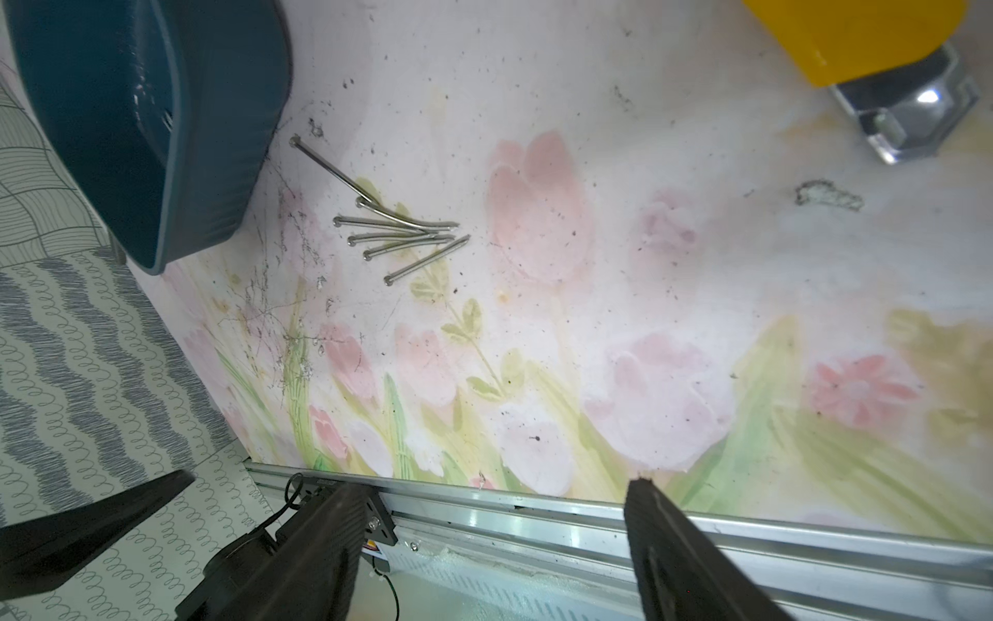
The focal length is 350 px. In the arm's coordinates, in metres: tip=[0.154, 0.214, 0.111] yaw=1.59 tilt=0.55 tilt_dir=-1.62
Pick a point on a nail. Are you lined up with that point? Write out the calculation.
Nail: at (460, 242)
Spot straight below the gripper: (601, 336)
Gap right in the picture ≈ -0.081 m
Gap up in the picture ≈ 0.034 m
Picture right, in the arm's axes = (cos(yaw), sin(yaw)) = (cos(1.59), sin(1.59)) = (-0.019, 1.000)
Picture up, in the arm's axes = (-sin(yaw), cos(yaw)) = (-1.000, -0.019)
Move = gap right × picture right + gap up × picture up = -0.081 × (-0.019, 1.000) + 0.034 × (-1.000, -0.019) = (-0.032, -0.082) m
New position = tip + move = (0.154, 0.214) + (-0.032, -0.082) = (0.122, 0.132) m
Distance to move = √((-0.032)² + (-0.082)²) = 0.088 m
Lined up (within 0.02 m)? 0.088 ≥ 0.02, so no
